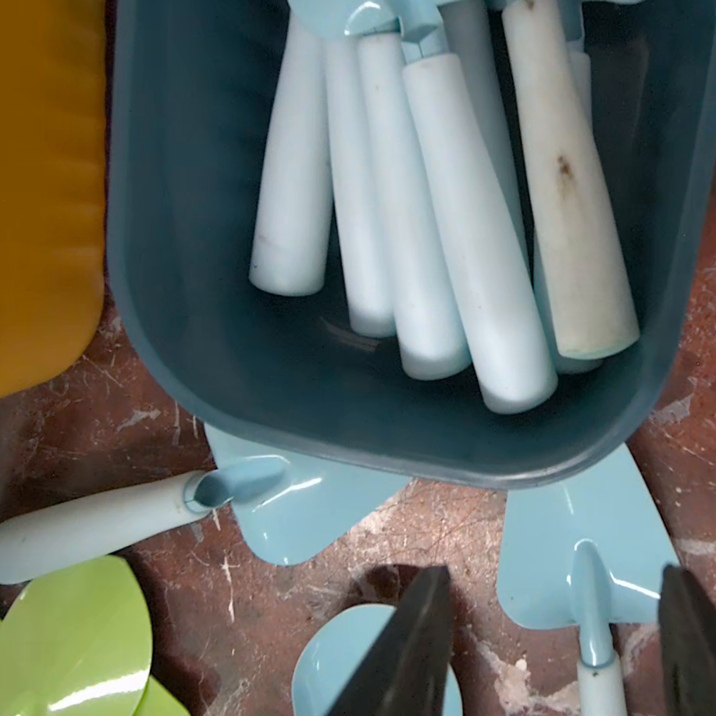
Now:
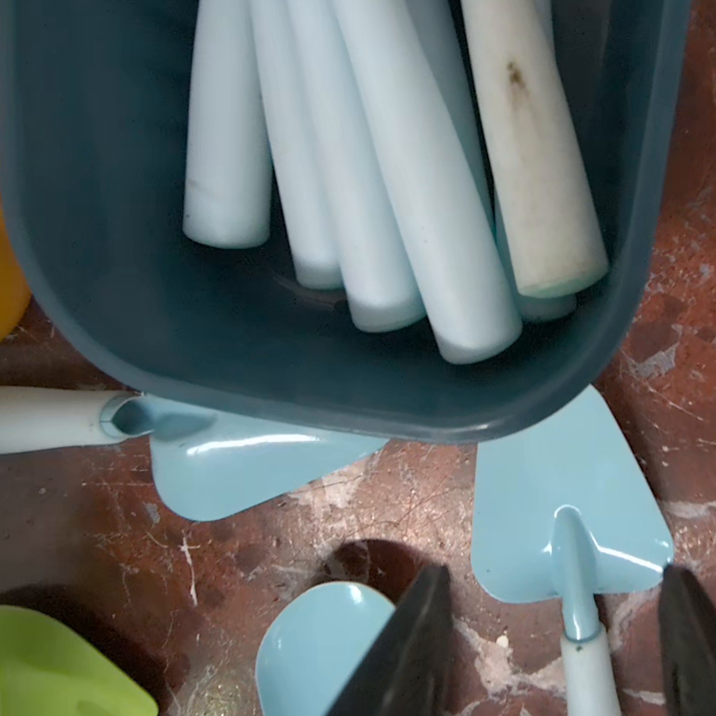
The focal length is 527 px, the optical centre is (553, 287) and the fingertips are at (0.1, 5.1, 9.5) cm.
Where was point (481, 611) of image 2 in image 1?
[502, 636]
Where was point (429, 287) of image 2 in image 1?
[478, 347]
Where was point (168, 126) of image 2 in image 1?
[241, 185]
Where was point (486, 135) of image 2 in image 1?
[534, 215]
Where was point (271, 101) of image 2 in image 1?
[341, 174]
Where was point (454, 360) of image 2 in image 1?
[497, 410]
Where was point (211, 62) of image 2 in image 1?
[286, 135]
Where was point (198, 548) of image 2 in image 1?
[238, 567]
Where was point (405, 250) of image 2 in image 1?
[458, 311]
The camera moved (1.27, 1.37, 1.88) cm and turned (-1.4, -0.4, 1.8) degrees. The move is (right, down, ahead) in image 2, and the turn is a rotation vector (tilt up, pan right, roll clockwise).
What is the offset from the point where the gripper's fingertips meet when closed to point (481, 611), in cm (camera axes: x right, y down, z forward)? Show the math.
Same point in image 1: (502, 636)
Lens distortion: small
With the camera's turn undone = (502, 636) rotated by (1.4, 0.4, -1.8) degrees = (517, 619)
Shift in x = 517 - 481 = 36 px
Pixels from centre = 517 - 553 = -36 px
Depth = (focal length · move right - pixels from centre · move ahead) / shift = (527 · 1.27 - (-36) · 1.88) / 36 = (669.29 - (-67.68)) / 36 = 736.97 / 36 = 20.5 cm
Right of the camera ≈ -2.8 cm
Down from the camera ≈ 11.8 cm
Offset = (right, down, depth) - fingertips = (-2.8, 11.8, 20.5) - (0.1, 5.1, 9.5) = (-2.9, 6.7, 11.0) cm
Would closing now pinch that exact spot? no
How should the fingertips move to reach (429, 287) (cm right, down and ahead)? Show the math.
Same point in image 1: (478, 347)
Lens distortion: small
With the camera's turn undone = (478, 347) rotated by (1.4, 0.4, -1.8) degrees = (484, 336)
Shift in x = 484 - 429 = 55 px
Pixels from centre = 484 - 553 = -69 px
Depth = (focal length · move right - pixels from centre · move ahead) / shift = (527 · 1.27 - (-69) · 1.88) / 55 = (669.29 - (-129.72)) / 55 = 799.01 / 55 = 14.5 cm
Right of the camera = (x - centre x) · depth / focal length = (429 - 553) · 14.5 / 527 = -3.4 cm
Down from the camera = (y - centre y) · depth / focal length = (287 - 287) · 14.5 / 527 = 0.0 cm
Offset = (right, down, depth) - fingertips = (-3.4, 0.0, 14.5) - (0.1, 5.1, 9.5) = (-3.5, -5.1, 5.0) cm
Would closing now pinch that exact spot? no
